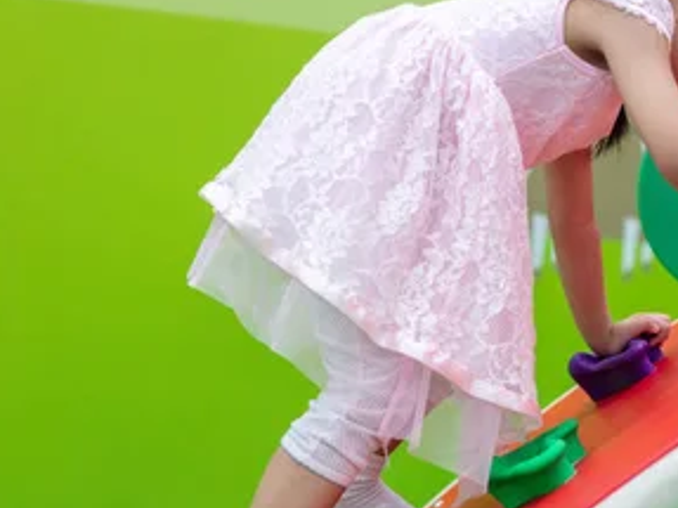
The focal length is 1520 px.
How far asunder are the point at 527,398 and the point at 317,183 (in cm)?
21

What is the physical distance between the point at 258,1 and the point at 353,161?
951 mm

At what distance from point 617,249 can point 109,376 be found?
75 centimetres

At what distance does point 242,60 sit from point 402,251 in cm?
97

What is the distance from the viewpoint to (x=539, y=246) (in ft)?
6.86

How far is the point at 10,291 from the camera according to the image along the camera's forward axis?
6.25ft

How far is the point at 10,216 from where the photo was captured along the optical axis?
1.90 meters

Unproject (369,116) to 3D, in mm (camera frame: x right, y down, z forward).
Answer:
(22, -98, 1096)

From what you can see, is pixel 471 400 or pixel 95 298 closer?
pixel 471 400

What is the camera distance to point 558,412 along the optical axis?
135 centimetres

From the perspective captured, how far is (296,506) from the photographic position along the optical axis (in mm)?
1063

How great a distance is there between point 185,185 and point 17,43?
10.4 inches

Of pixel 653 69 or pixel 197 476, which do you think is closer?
pixel 653 69

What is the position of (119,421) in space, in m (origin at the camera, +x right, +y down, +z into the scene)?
(-0.28, 0.21, 1.94)

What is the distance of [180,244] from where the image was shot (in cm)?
196

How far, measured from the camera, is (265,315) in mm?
1168

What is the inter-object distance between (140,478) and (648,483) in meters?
1.13

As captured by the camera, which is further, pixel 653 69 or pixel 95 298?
pixel 95 298

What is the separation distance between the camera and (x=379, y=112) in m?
1.10

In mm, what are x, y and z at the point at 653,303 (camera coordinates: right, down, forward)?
(459, 72, 2194)

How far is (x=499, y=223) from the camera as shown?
3.55 feet
